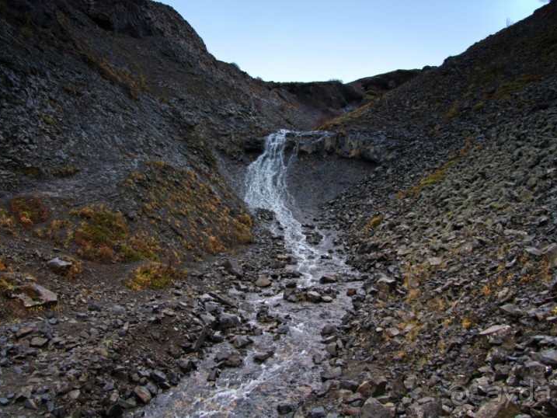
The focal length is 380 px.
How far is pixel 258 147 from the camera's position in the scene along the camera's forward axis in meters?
48.4

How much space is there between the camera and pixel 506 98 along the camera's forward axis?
1489 inches

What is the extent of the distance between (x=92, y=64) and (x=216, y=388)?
104ft

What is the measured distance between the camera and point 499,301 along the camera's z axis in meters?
10.9

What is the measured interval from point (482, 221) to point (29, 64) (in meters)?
30.5

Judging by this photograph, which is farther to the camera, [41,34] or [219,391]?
[41,34]

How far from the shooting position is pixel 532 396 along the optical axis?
7083mm

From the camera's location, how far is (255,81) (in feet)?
250

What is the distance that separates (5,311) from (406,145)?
39.3 metres

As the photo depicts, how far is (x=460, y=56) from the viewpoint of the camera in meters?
55.7

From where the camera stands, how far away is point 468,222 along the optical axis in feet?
60.9

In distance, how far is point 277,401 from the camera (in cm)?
1151

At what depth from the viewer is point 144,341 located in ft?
43.8

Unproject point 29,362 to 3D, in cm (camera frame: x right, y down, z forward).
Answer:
(-726, 447, 1093)

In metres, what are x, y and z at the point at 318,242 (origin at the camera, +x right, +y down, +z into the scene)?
(3.23, 2.76, 30.73)

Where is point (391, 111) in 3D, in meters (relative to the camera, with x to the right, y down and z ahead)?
(15.53, -13.35, 51.63)

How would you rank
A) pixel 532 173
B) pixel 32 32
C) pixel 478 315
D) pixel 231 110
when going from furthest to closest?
pixel 231 110
pixel 32 32
pixel 532 173
pixel 478 315

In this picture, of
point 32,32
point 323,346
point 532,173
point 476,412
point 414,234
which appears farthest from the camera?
point 32,32

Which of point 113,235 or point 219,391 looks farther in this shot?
point 113,235

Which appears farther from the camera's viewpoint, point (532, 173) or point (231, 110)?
point (231, 110)

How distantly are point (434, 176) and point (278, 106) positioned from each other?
44.6 metres

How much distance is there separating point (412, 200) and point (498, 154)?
250 inches

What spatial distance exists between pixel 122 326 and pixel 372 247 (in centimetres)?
1634
